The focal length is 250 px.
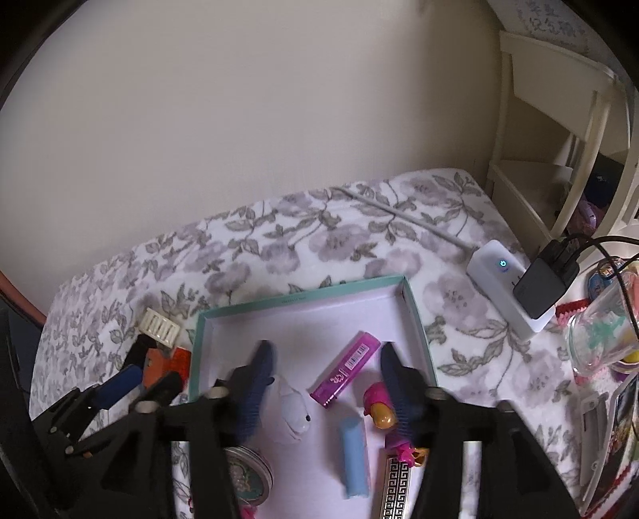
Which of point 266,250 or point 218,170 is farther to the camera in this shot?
point 218,170

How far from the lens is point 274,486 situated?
16.6 cm

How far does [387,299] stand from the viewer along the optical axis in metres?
0.253

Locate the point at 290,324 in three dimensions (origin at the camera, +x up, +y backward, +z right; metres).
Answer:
(-0.046, -0.258, -0.035)

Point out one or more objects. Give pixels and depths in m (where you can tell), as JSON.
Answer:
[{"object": "teal-rimmed tray", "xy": [304, 298], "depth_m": 0.252}, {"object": "magenta tube", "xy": [346, 369], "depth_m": 0.211}, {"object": "glass jar", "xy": [599, 339]}, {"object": "white power strip", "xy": [503, 288], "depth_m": 0.204}, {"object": "black charger", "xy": [547, 282]}, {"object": "light blue case", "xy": [354, 455], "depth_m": 0.163}]

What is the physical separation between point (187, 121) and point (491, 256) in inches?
18.21

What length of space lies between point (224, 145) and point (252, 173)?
0.233ft

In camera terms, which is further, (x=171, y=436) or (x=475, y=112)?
(x=475, y=112)

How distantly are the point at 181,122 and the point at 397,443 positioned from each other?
1.593 ft

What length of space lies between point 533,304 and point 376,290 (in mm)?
165

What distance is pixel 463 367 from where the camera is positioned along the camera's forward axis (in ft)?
0.652

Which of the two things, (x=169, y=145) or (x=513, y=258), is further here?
(x=169, y=145)

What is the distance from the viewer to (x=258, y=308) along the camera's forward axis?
0.846ft

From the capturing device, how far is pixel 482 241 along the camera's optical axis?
0.271 meters

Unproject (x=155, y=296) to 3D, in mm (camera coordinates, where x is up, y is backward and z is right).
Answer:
(-24, -330, -273)

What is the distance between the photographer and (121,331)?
0.308 meters

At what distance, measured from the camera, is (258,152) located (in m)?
0.348

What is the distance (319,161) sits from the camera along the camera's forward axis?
0.371 meters
